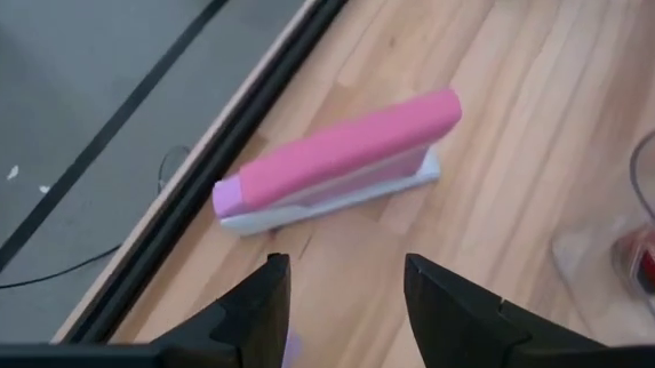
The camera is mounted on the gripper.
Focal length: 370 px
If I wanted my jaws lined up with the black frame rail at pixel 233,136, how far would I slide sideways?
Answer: Best guess: 7.9 cm left.
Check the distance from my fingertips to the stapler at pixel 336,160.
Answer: Looks like 12.9 cm.
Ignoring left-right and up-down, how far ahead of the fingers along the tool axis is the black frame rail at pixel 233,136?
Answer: 21.2 cm more.
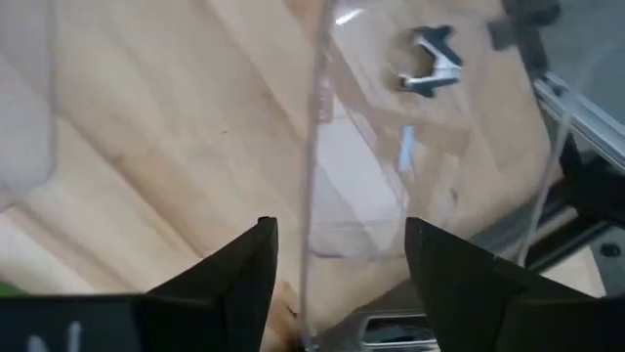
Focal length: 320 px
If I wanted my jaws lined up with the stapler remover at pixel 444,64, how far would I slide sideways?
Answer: Best guess: 9.3 cm right.
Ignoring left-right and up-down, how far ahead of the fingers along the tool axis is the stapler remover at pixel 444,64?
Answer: 17.1 cm more.
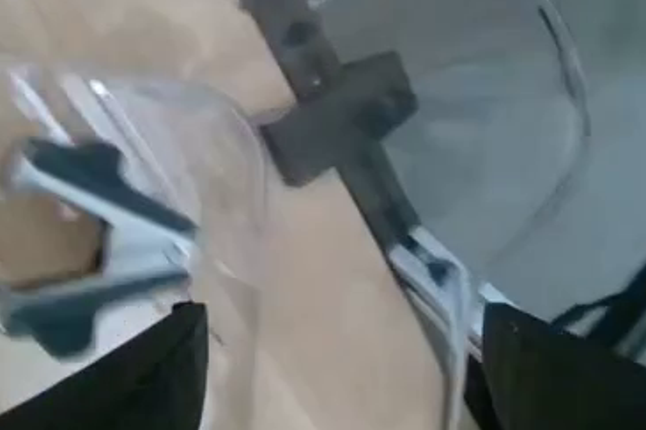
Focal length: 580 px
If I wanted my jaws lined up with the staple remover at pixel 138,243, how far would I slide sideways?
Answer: Best guess: 5.6 cm left.
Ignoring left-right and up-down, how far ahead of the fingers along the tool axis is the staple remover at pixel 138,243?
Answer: 5.5 cm more.
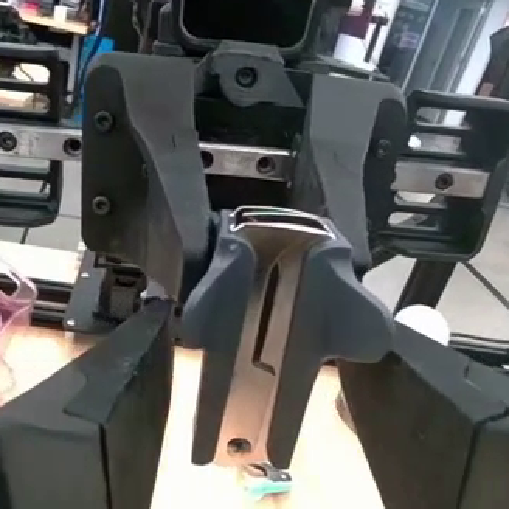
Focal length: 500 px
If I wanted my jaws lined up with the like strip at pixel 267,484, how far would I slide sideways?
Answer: Best guess: 4.0 cm right.
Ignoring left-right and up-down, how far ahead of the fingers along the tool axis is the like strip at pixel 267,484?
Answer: 26.1 cm more.
